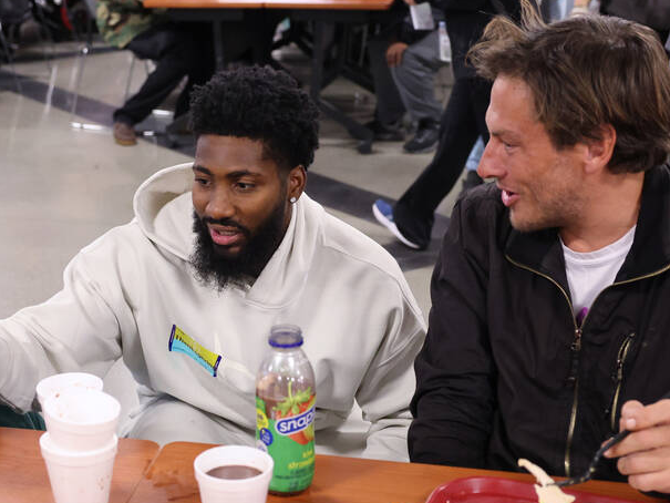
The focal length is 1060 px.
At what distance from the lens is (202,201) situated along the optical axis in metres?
1.96

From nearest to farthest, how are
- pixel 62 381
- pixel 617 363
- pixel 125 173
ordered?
pixel 62 381 < pixel 617 363 < pixel 125 173

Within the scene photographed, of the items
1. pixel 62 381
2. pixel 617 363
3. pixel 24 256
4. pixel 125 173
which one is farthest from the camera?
pixel 125 173

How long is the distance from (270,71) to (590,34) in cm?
61

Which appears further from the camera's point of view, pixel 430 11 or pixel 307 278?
pixel 430 11

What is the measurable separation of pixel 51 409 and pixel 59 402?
2 cm

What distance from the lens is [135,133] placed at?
21.5 feet

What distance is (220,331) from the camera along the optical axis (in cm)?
200

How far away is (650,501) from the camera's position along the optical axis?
1.50m

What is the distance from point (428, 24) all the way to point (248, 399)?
4135mm

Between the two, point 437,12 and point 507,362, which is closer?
point 507,362

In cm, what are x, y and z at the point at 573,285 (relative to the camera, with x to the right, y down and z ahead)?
(39, 6, 182)

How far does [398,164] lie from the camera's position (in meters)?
6.06

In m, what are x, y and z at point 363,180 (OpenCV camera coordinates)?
(0.15, -0.38, 5.75)

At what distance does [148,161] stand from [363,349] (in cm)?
426

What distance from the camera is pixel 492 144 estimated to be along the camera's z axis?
181 centimetres

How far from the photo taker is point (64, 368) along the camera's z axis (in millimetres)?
1934

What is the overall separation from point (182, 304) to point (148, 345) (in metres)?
0.11

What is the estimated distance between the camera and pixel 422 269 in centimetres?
450

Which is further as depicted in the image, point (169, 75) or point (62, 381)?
point (169, 75)

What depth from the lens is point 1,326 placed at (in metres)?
1.80

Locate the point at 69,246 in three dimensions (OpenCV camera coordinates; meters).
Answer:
(-1.19, -0.02, 4.67)

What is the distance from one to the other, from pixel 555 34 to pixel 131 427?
1.09m
